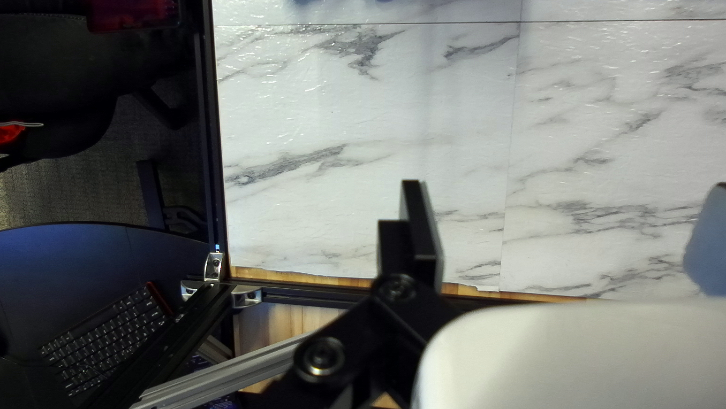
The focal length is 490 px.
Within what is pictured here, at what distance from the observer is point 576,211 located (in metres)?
0.50

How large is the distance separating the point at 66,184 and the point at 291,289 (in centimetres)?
133.2

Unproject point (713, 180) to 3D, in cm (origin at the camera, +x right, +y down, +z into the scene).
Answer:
(33.3, -2.3, 47.5)

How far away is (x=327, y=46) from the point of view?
0.49 metres

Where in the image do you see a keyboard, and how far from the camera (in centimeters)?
[105,337], 86.1 centimeters

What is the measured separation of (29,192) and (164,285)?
109.3 cm

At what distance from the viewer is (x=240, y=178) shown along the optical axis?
0.55 m

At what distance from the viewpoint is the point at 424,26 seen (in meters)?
0.47

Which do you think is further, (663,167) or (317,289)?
(317,289)

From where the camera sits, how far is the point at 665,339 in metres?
0.07

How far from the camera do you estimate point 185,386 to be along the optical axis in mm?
409

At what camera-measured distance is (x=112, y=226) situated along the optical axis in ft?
2.67

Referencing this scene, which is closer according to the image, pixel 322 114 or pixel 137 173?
pixel 322 114

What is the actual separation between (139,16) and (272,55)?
16.8 cm

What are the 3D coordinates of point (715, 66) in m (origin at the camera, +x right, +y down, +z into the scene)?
(0.318, -0.124, 0.447)

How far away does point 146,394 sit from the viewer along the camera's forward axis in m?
0.40

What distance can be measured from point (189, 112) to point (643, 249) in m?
1.27
